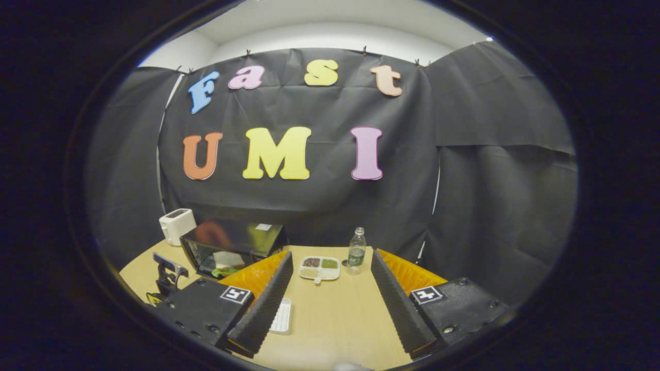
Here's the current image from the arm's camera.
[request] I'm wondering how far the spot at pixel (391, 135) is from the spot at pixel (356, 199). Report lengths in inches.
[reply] I get 16.3 inches.
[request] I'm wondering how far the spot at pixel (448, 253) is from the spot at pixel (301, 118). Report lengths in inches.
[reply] I get 44.2 inches.
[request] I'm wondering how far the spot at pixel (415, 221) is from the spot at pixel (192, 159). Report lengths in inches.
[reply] I get 54.4 inches.
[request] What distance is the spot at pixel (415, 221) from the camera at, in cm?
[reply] That's 85.2 centimetres.
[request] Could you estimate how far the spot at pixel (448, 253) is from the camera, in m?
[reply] It's about 0.653 metres away.
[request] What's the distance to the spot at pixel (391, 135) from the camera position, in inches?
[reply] Maybe 30.1 inches.
